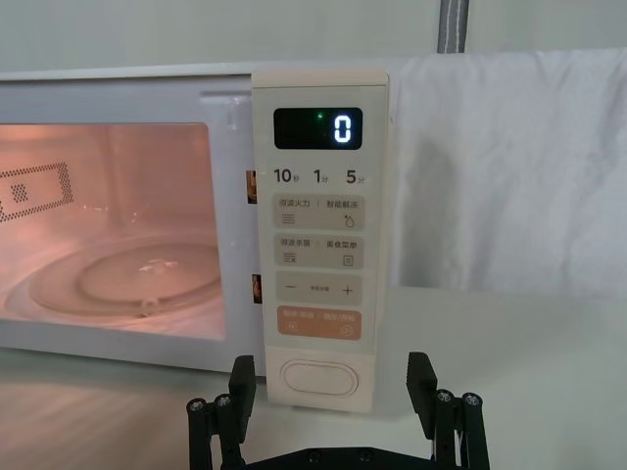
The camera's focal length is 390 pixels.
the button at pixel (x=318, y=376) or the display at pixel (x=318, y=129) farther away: the button
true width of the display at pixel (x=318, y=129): 2.3 centimeters
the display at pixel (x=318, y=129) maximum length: 5.2 centimeters
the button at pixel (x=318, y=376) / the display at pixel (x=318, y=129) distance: 17.5 centimeters
